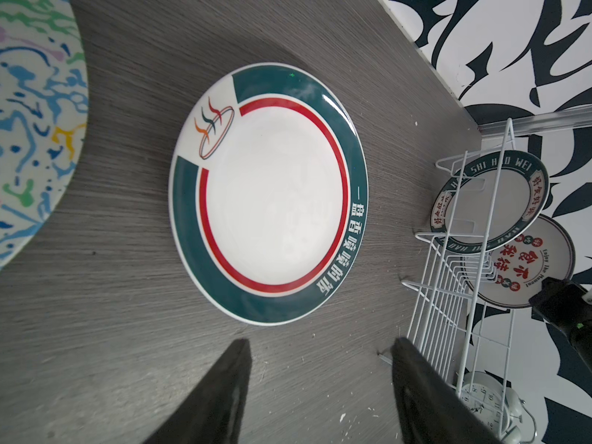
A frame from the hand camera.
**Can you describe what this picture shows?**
A gripper is held over a grey wood-look surface with a patterned plate in the middle, part of a colourful squiggle-covered item on the left, and a white wire rack holding more plates on the right.

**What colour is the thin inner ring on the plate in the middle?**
Red

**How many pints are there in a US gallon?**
Eight pints

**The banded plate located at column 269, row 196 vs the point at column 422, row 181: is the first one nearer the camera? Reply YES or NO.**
YES

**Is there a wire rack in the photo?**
Yes, there is.

